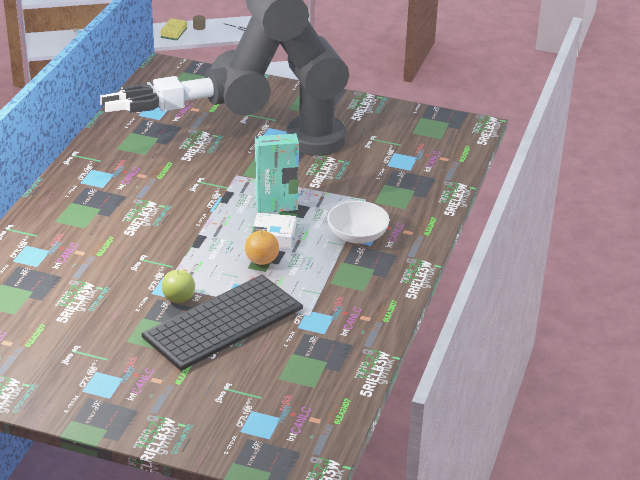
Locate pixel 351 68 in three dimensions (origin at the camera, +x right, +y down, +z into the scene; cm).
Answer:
(11.2, -60.8, 506.9)

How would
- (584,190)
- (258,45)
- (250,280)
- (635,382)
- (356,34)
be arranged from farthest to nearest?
(356,34) → (584,190) → (635,382) → (258,45) → (250,280)

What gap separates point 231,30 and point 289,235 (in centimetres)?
163.7

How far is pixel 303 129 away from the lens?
3.337 m

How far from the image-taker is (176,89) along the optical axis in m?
3.150

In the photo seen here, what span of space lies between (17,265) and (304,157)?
0.736 m

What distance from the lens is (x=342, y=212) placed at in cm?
310.4

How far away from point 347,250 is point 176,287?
1.325ft

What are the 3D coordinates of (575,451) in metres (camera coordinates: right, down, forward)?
(0.631, 0.523, 3.531)

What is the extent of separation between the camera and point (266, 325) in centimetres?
281.1

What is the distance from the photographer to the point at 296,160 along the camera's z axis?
10.074 feet

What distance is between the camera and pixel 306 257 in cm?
300.8

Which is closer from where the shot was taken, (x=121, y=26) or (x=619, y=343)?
(x=121, y=26)

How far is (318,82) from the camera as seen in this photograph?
3224mm

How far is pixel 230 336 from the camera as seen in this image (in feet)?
9.081

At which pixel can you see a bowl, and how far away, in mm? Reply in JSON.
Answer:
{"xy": [358, 221], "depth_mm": 3108}

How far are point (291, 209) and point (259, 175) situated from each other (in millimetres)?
119

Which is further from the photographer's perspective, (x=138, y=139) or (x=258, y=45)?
(x=138, y=139)
